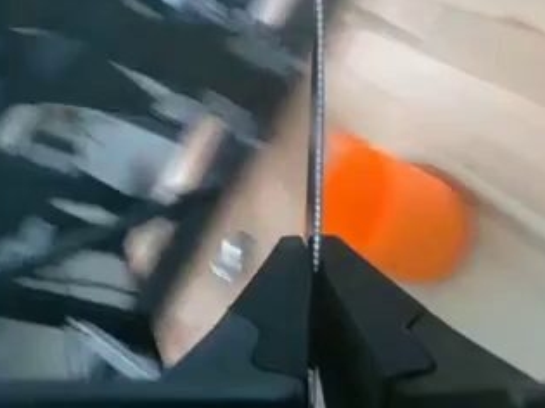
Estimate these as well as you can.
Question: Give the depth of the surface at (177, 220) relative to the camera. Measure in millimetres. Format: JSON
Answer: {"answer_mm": 757}

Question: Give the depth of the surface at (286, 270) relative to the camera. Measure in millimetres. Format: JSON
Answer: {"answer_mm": 88}

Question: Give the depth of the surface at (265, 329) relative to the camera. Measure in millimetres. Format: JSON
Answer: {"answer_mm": 69}

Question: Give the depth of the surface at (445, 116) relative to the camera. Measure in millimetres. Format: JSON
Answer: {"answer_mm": 468}

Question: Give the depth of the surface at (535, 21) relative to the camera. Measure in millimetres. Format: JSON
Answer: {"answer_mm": 424}

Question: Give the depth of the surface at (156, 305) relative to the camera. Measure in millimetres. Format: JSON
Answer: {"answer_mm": 763}

